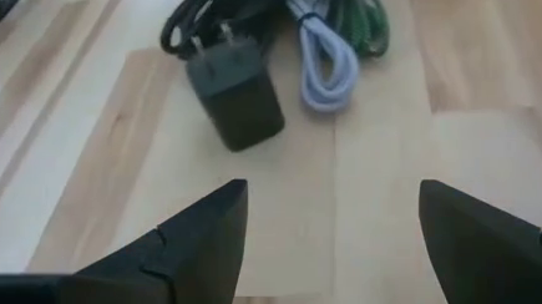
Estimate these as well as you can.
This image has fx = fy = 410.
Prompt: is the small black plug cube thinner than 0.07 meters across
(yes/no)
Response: yes

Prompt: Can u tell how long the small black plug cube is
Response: It measures roughly 0.048 meters.

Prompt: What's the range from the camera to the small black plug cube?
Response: That's 0.165 meters.

